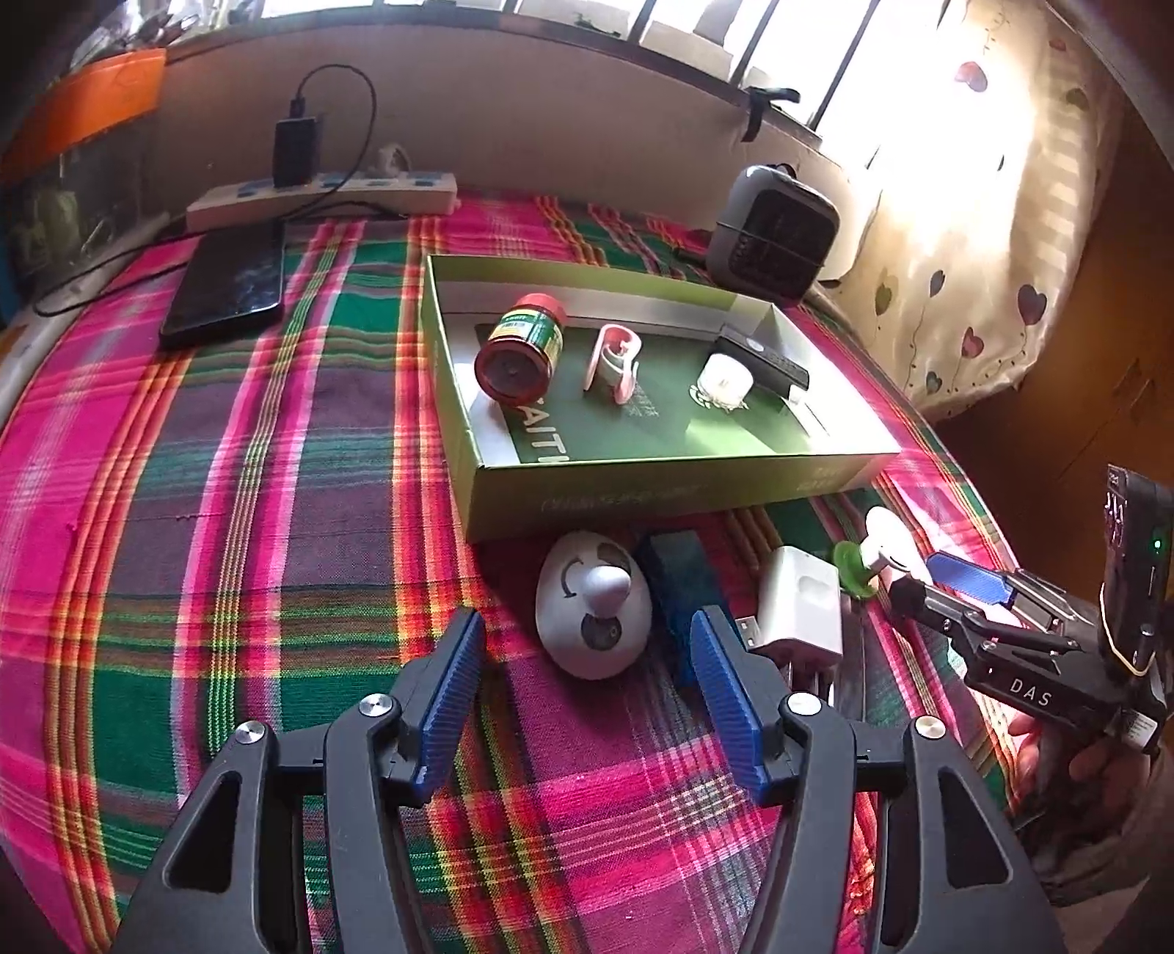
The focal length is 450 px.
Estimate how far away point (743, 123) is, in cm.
38.5
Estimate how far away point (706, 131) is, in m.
0.39
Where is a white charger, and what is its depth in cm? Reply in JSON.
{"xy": [800, 606], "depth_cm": 14.2}
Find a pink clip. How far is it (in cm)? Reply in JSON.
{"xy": [613, 354], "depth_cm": 20.7}
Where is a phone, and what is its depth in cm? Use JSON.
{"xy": [228, 287], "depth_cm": 17.4}
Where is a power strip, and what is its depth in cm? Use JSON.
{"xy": [323, 199], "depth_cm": 26.3}
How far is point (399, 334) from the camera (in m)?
0.20
